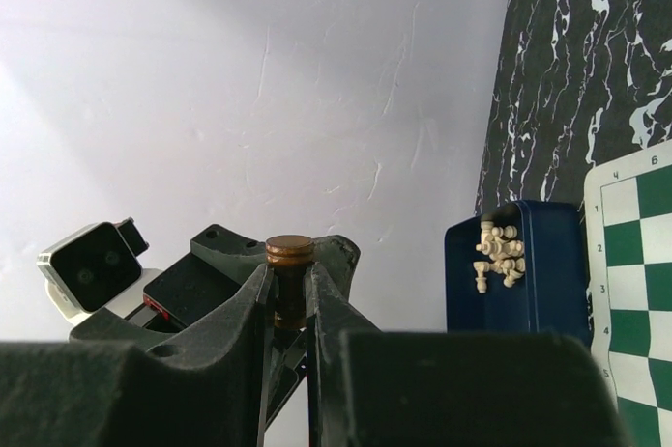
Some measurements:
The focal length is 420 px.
tool tip to the board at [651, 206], distance please
A) 33.6cm B) 67.7cm C) 8.3cm D) 16.7cm
A)
fingertips to the blue tray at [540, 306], forward component along the tool axis only?
A) 50.5cm B) 23.2cm C) 10.6cm
C)
In which direction and by how much should the end effector translate sideways to align with the blue tray?
A) left by 22.3cm B) right by 22.3cm
B)
